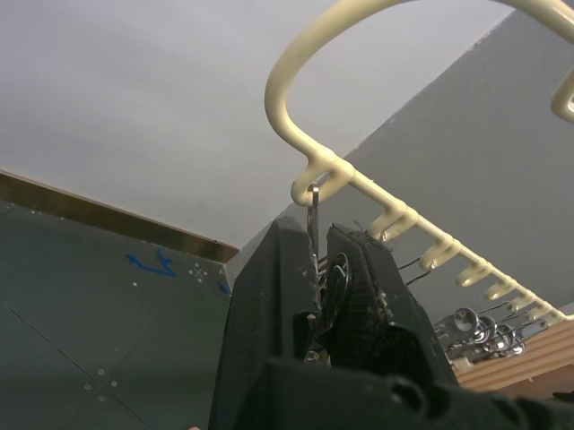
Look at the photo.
What's the extra depth of the surface at (455, 28) beyond the surface at (360, 362)? Tell me briefly. -> Something like 71.7 cm.
Which is the far one, the surface at (233, 312) or the surface at (389, 28)? Tell me briefly. -> Probably the surface at (389, 28).
Given the surface at (242, 304) and the surface at (387, 73), return the one closer to the camera. Tell me briefly. -> The surface at (242, 304).
Tell me the distance from the viewpoint to the surface at (341, 365). Tell me briefly. -> Around 7.1 cm.
Estimate the distance that separates the surface at (233, 312) and the surface at (341, 365). Tell me briefly. -> Roughly 2.4 cm.
